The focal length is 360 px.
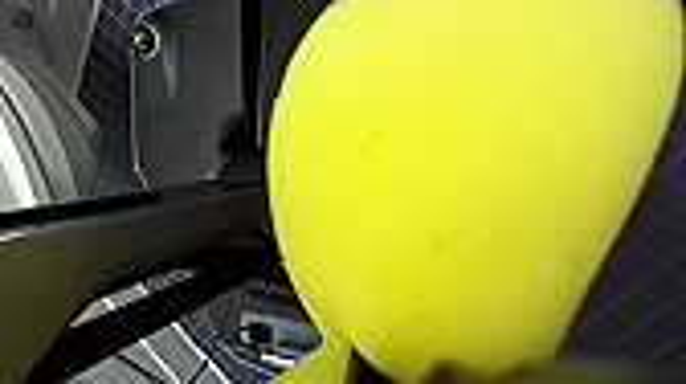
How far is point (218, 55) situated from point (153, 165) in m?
0.21

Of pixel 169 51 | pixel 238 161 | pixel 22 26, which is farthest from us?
pixel 22 26

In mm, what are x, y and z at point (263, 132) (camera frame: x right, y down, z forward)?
(-99, -89, 507)

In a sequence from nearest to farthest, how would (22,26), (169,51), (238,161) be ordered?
(238,161), (169,51), (22,26)

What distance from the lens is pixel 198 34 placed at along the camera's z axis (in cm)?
50.5

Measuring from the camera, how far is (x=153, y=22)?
0.54 m

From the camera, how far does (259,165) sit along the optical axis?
0.40m

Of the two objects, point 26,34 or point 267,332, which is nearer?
point 267,332

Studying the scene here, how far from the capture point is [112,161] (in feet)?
3.51

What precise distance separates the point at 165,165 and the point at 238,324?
269 mm

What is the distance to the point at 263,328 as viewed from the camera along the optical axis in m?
0.49

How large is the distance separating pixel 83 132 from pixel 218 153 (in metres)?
0.32

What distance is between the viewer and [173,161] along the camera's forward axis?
1.798ft

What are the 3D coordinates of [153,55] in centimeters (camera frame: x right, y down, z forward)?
(-27.5, -21.3, 54.1)

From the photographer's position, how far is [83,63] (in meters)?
1.03

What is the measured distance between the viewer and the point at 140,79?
0.56m

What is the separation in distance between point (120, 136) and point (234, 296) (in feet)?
2.53

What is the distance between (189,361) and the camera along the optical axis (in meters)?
1.07

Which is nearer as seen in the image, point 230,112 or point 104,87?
point 230,112

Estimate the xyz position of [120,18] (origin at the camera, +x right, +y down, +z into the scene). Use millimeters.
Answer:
(-561, -466, 934)

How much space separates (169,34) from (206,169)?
8.25 inches

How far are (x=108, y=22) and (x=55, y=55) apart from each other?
6.86 inches
